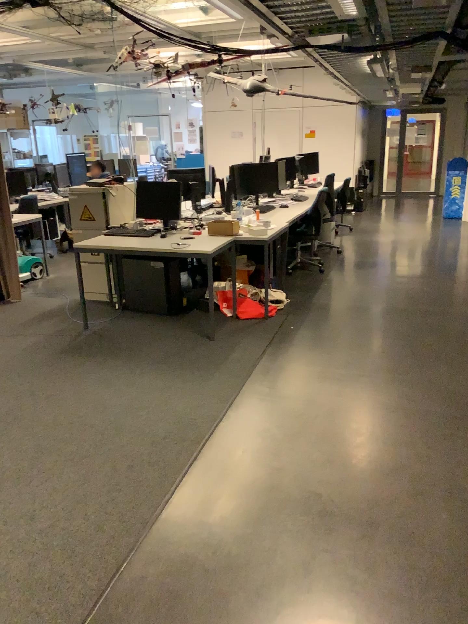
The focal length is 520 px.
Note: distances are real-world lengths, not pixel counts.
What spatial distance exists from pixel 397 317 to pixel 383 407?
1.58 metres

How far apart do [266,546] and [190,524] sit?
1.08 feet

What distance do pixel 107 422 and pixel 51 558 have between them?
1.00 meters

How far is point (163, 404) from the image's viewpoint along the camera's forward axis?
3104 millimetres

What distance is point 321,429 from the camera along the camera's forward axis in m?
2.80

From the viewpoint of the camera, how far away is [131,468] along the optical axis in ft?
8.20

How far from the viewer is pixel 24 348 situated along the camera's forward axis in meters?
3.99

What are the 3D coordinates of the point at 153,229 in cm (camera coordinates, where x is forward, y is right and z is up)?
(478, -73, 70)

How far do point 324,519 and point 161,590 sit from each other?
0.71 metres

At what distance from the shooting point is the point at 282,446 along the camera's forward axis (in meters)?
2.66

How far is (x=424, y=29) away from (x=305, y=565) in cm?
303

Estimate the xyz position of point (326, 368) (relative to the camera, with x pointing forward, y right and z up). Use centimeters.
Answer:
(353, 64, -43)

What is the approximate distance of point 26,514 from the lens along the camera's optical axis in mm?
2203

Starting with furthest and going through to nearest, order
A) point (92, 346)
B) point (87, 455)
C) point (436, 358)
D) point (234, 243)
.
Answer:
point (234, 243) → point (92, 346) → point (436, 358) → point (87, 455)

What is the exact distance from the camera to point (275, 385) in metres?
3.32

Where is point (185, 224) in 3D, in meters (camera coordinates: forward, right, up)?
(4.90, -0.45, 0.76)

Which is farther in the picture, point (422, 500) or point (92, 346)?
point (92, 346)

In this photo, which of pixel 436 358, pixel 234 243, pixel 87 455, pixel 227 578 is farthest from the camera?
pixel 234 243

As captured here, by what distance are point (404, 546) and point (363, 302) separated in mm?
3058

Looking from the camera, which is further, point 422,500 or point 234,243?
point 234,243

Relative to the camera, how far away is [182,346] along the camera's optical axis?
398cm

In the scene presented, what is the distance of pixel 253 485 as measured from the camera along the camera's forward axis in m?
2.36

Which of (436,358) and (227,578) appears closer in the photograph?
(227,578)
